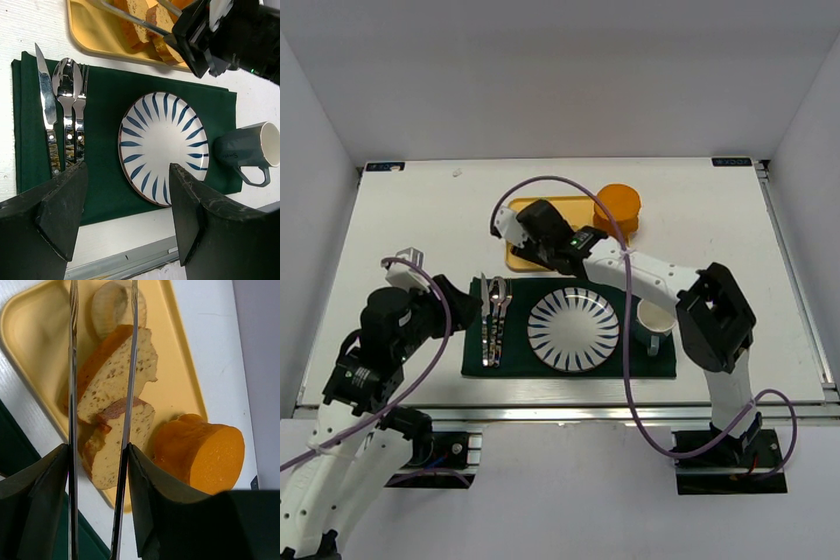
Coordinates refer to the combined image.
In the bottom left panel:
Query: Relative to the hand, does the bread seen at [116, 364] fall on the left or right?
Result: Right.
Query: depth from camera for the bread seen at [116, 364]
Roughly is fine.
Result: 22 centimetres.
